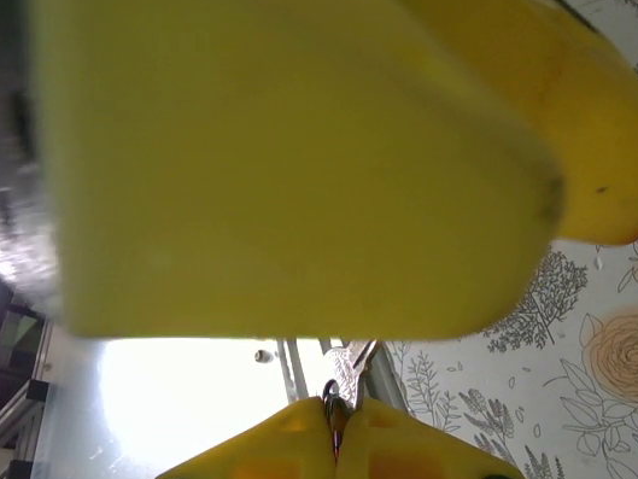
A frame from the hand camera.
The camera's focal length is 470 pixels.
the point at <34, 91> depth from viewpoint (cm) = 3.4
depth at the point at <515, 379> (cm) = 22.9
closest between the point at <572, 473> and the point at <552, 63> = point at <552, 63>
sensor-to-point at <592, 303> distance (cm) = 21.9
